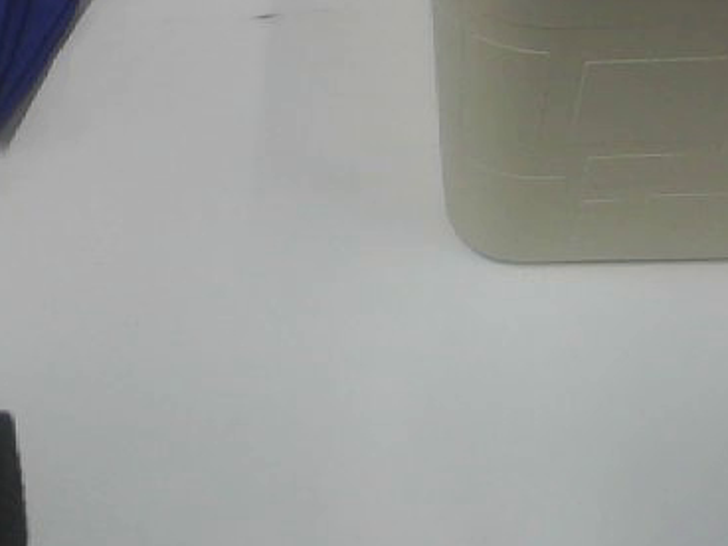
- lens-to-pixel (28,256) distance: 44.3 cm
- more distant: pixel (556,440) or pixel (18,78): pixel (18,78)
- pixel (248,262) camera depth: 43.6 cm
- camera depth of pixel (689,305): 41.4 cm
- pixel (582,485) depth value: 36.9 cm
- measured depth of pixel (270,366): 40.4 cm
